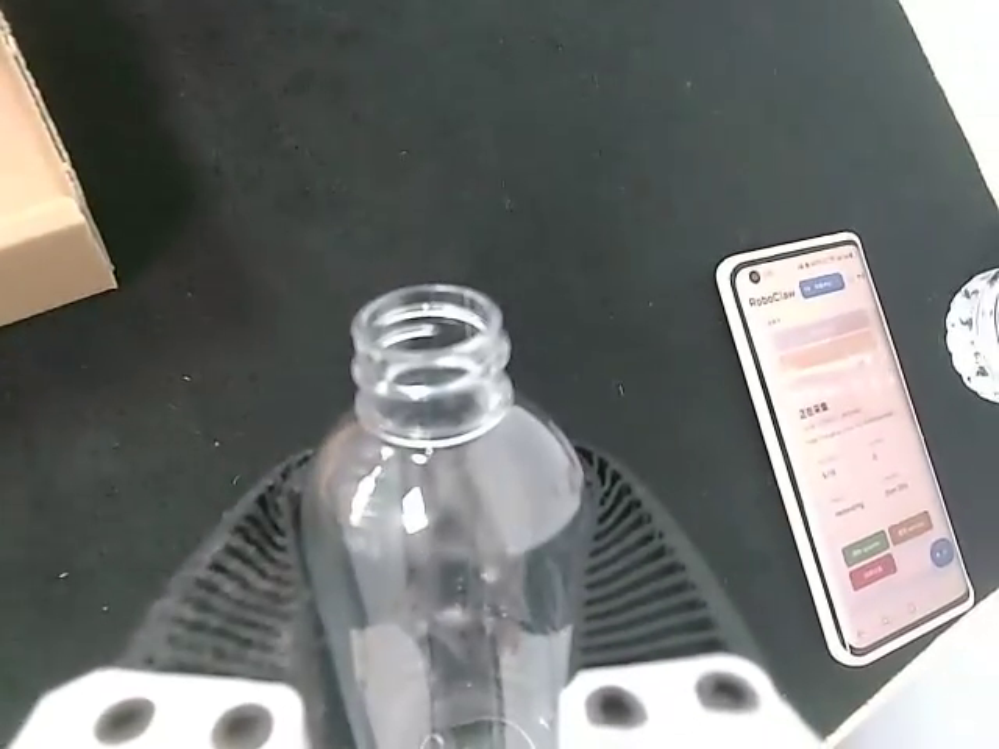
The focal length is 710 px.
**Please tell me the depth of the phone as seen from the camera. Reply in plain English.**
It's about 276 millimeters away.

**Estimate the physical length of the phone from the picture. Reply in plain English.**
That's around 160 millimeters.

